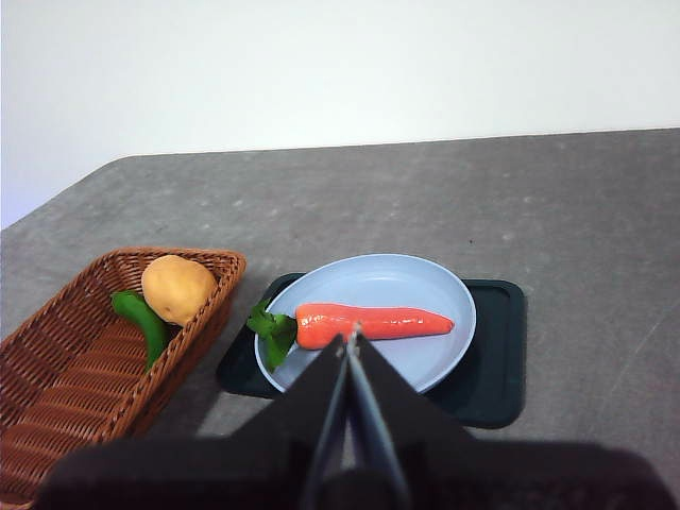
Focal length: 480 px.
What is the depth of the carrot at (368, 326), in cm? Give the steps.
True span ≈ 13.3 cm
Edge pixels: (298, 326), (453, 326)
Apparent span = 453 - 298 = 155 px
Depth = focal length * true span / apparent span = 480 * 13.3 / 155 = 41.2 cm
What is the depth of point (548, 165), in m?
0.63
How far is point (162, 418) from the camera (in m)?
0.41
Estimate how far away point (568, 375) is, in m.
0.37
